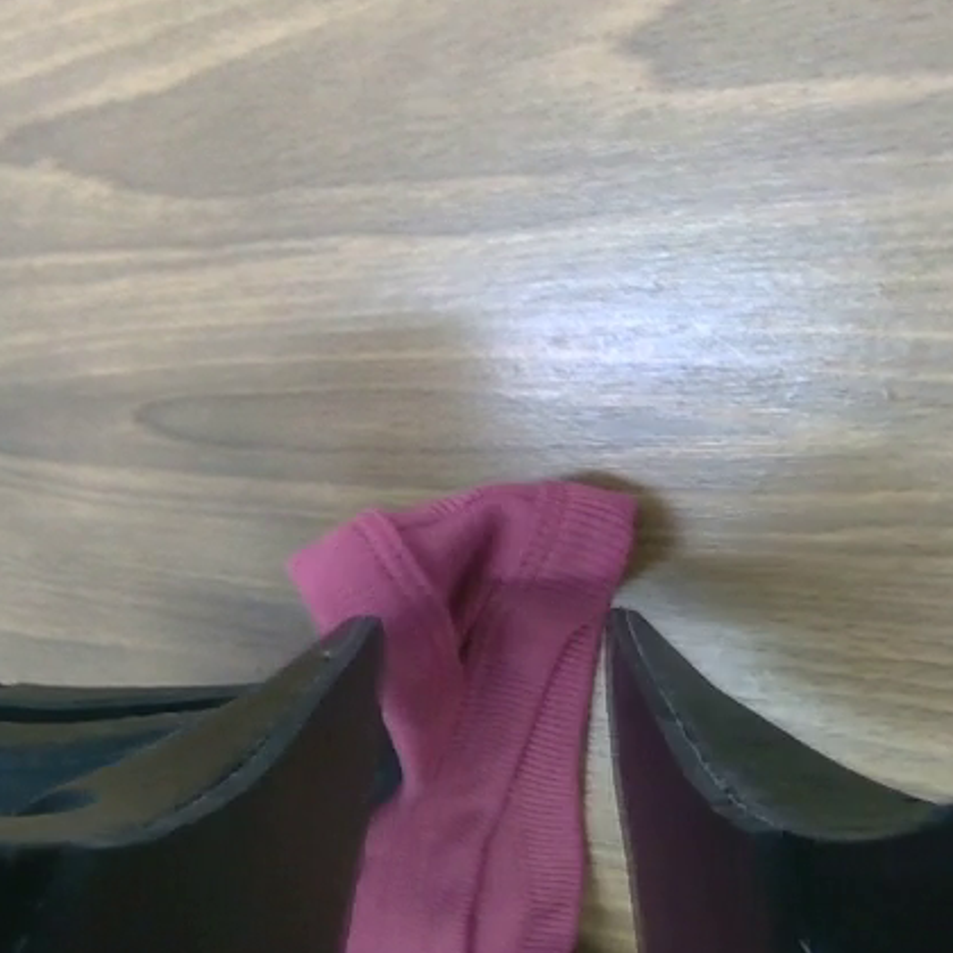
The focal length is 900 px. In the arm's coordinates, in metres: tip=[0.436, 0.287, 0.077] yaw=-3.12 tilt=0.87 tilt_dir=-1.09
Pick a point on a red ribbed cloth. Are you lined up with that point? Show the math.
Red ribbed cloth: at (491, 582)
Going straight down, the gripper lands at: (573, 598)
Gap right in the picture ≈ -0.016 m
Gap up in the picture ≈ 0.003 m
Picture right, in the arm's axes = (cos(yaw), sin(yaw)) = (cos(-3.12), sin(-3.12)) = (-1.000, -0.022)
Picture up, in the arm's axes = (-sin(yaw), cos(yaw)) = (0.022, -1.000)
Move = gap right · picture right + gap up · picture up = -0.016 · (-1.000, -0.022) + 0.003 · (0.022, -1.000) = (0.016, -0.003) m
Goal = tip + move = (0.436, 0.287) + (0.016, -0.003) = (0.452, 0.284) m
Distance to move = √(0.016² + (-0.003)²) = 0.016 m
Lined up (within 0.02 m)? 0.016 < 0.02, so yes
